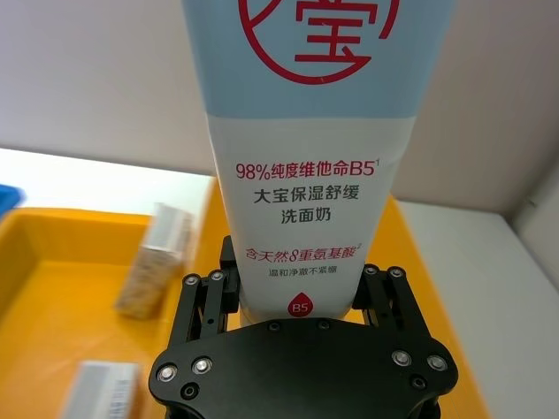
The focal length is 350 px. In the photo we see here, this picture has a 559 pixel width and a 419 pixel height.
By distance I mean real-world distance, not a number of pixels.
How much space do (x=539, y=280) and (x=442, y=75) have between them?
11.56 inches

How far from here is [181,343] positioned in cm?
12.0

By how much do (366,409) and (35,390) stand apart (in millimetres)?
294

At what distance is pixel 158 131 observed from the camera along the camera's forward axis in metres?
0.47

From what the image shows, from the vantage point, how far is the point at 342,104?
0.273 ft

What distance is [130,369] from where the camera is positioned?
201mm

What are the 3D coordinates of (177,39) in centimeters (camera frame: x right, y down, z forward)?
(-11.5, -19.1, 38.7)

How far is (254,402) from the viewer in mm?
96

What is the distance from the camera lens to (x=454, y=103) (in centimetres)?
42.8

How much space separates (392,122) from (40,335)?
34.8 centimetres

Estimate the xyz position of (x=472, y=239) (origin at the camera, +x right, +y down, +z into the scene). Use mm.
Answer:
(274, 43, 489)

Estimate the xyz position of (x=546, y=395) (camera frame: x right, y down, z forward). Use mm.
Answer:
(253, 177, 327)

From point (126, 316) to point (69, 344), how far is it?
4.9 centimetres

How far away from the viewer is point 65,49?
398 mm

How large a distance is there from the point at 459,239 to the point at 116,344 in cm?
44.5

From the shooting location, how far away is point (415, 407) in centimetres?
9.4

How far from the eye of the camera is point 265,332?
118 mm

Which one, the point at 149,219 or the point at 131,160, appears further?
the point at 131,160

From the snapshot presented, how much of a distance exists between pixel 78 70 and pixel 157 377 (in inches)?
16.97

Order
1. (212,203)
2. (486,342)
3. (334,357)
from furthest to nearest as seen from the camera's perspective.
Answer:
(486,342), (212,203), (334,357)

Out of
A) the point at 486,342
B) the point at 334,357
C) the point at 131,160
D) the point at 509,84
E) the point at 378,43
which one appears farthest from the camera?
the point at 131,160

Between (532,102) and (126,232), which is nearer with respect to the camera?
(126,232)

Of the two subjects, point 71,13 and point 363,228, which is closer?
point 363,228
